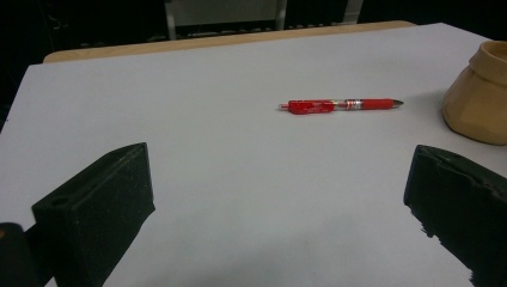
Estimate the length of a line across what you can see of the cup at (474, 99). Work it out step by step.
True size ≈ 8.5 cm
Endpoints: (474, 54), (474, 139)
Apparent size = 139 − 54 = 85 px
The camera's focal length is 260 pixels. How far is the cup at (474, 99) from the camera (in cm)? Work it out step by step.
Depth = focal length × true size ÷ apparent size = 260 × 8.5 ÷ 85 = 26.0 cm
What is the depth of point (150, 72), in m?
0.337
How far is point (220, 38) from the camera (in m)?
0.496
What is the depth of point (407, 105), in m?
0.314
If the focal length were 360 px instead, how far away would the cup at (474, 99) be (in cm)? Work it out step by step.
Depth = focal length × true size ÷ apparent size = 360 × 8.5 ÷ 85 = 36.0 cm
